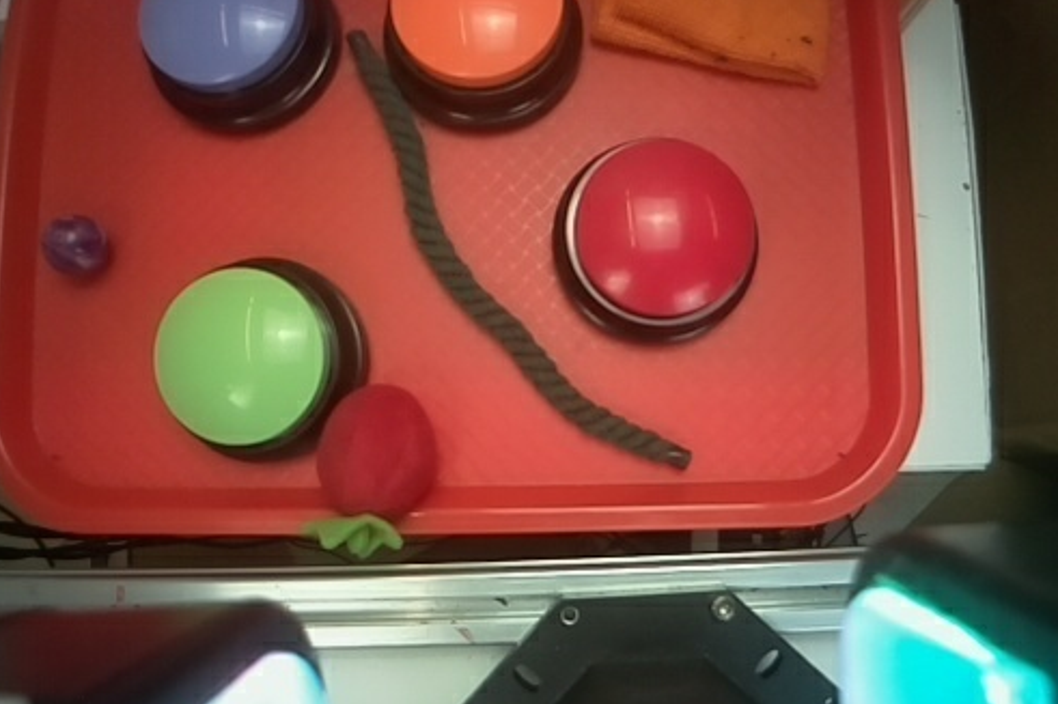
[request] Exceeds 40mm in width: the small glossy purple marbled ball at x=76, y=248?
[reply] No.
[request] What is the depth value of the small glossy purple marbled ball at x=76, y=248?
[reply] 28.4cm.
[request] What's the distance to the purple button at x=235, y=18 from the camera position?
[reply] 27.6cm.
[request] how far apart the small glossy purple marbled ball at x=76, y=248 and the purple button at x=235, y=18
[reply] 11.6cm.
